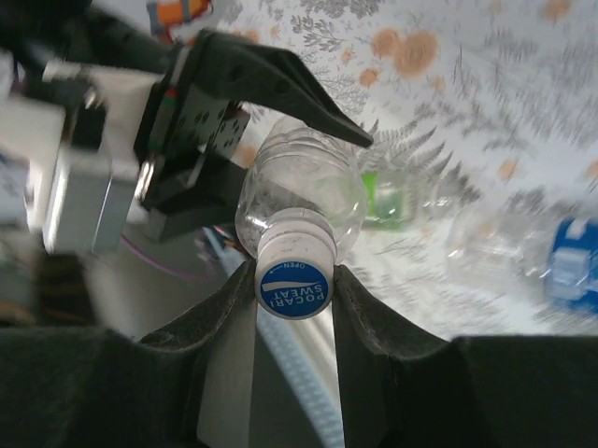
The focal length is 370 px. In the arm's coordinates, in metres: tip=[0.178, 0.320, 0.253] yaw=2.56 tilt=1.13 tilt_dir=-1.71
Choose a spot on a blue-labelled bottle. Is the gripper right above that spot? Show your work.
Blue-labelled bottle: at (570, 257)
Spot straight below the gripper: (296, 269)
Offset right in the image ≈ 0.072 m
Offset up in the image ≈ 0.005 m
Image right, in the arm's axes = (cos(yaw), sin(yaw)) = (cos(2.56), sin(2.56)) = (-0.836, 0.549)
Image up, in the arm's axes = (-sin(yaw), cos(yaw)) = (-0.549, -0.836)
Move = offset right * image right + offset up * image up = 0.072 * (-0.836, 0.549) + 0.005 * (-0.549, -0.836) = (-0.063, 0.035) m
Goal = tip + move = (0.178, 0.320) + (-0.063, 0.035) = (0.115, 0.355) m
Distance to move = sqrt((-0.063)^2 + 0.035^2) = 0.072 m
Lined up (within 0.02 m)? 0.072 >= 0.02, so no
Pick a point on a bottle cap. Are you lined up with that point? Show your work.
Bottle cap: at (296, 276)
Spot straight below the gripper: (296, 269)
Offset right in the image ≈ 0.016 m
Offset up in the image ≈ -0.002 m
Image right, in the arm's axes = (cos(yaw), sin(yaw)) = (cos(2.56), sin(2.56)) = (-0.836, 0.549)
Image up, in the arm's axes = (-sin(yaw), cos(yaw)) = (-0.549, -0.836)
Move = offset right * image right + offset up * image up = 0.016 * (-0.836, 0.549) + (-0.002) * (-0.549, -0.836) = (-0.012, 0.010) m
Goal = tip + move = (0.178, 0.320) + (-0.012, 0.010) = (0.166, 0.330) m
Distance to move = sqrt((-0.012)^2 + 0.010^2) = 0.016 m
Lined up (within 0.02 m)? 0.016 < 0.02, so yes
